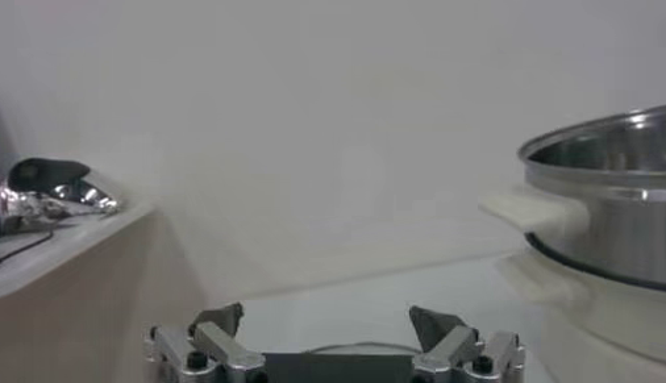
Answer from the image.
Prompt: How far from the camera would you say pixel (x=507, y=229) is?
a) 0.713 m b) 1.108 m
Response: a) 0.713 m

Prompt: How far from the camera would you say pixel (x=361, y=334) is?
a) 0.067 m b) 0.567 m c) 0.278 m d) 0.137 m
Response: b) 0.567 m

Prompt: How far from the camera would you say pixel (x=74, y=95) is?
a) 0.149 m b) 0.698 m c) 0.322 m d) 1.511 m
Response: b) 0.698 m

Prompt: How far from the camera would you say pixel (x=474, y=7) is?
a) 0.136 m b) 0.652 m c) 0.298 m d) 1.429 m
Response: b) 0.652 m

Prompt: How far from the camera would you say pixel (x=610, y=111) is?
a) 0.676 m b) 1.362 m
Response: a) 0.676 m

